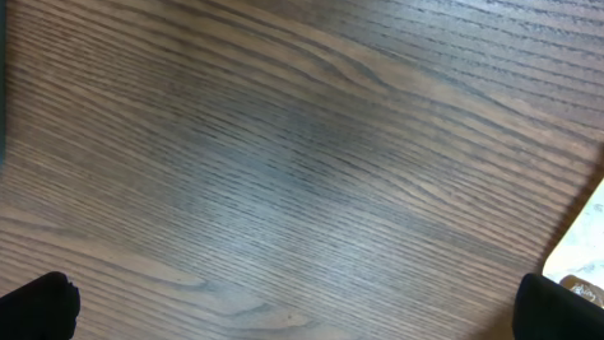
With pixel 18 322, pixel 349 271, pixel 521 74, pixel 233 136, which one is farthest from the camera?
pixel 349 271

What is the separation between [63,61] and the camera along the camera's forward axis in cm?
20.0

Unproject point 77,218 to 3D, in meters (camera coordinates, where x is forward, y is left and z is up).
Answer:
(0.238, 0.131, -0.028)

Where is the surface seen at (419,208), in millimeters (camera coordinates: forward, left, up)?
(210, -59, -19)

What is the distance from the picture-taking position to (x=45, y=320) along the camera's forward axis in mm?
83

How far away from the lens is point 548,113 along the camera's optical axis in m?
0.185

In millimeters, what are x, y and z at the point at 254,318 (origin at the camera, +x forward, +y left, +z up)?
(251, 29, -89)

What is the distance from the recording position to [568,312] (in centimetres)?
7.6

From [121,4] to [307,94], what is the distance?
9.6 cm

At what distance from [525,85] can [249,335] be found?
0.669 feet

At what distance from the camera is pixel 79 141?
217mm

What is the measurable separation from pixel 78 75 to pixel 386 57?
151mm

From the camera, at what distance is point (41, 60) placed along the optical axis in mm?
201

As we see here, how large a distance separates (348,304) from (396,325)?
0.030m

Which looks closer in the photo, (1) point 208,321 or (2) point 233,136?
(2) point 233,136

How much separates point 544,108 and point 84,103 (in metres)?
0.221

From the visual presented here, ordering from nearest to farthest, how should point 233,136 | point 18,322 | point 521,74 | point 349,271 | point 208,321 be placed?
point 18,322 < point 521,74 < point 233,136 < point 349,271 < point 208,321

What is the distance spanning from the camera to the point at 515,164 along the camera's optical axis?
196 mm

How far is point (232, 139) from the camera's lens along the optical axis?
207mm

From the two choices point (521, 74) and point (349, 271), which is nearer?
point (521, 74)

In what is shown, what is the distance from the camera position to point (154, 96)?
0.202 meters

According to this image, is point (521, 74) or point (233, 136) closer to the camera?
point (521, 74)

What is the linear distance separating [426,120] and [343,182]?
5.0cm
